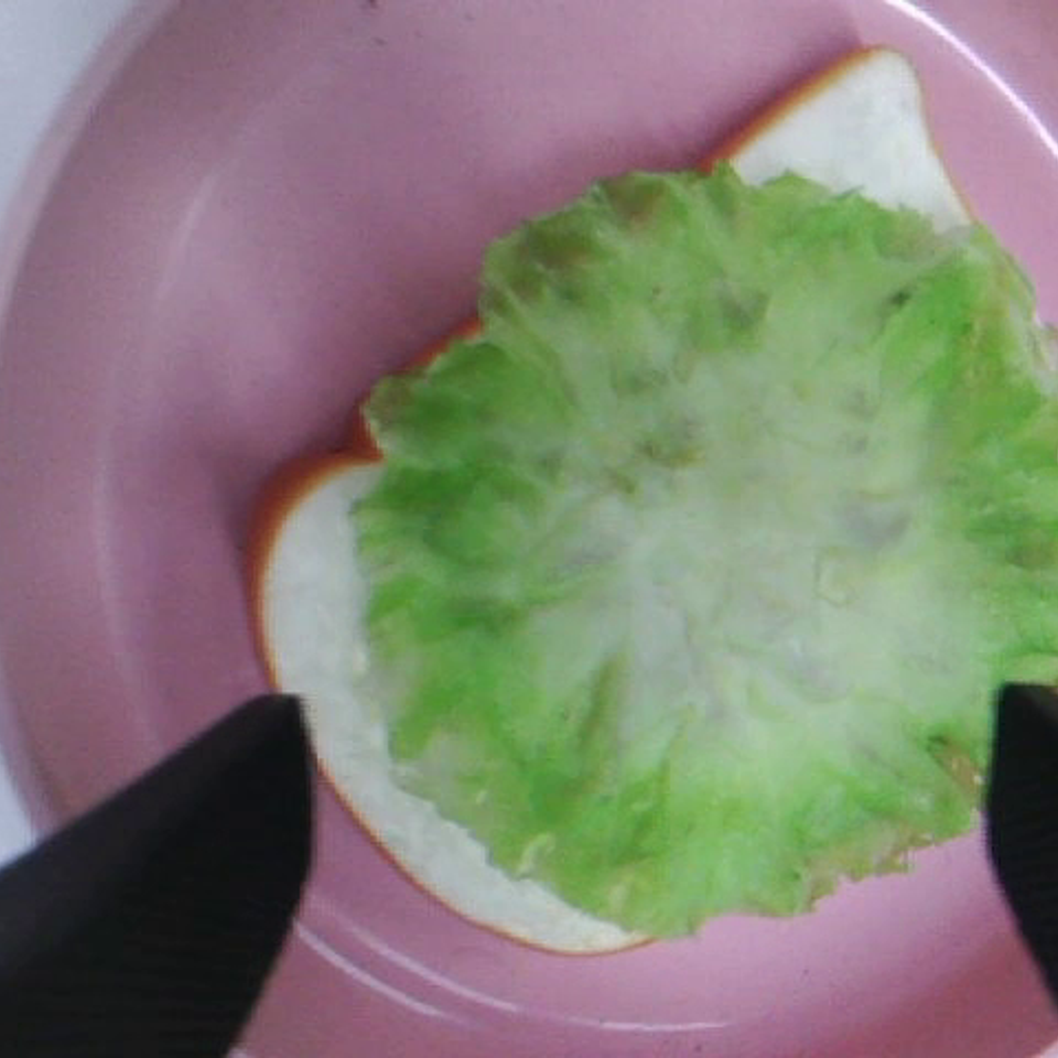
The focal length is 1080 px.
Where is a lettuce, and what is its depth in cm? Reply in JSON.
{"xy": [724, 527], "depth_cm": 16.3}
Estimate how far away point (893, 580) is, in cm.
17.1
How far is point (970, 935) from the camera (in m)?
0.199
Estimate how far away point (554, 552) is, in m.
0.156
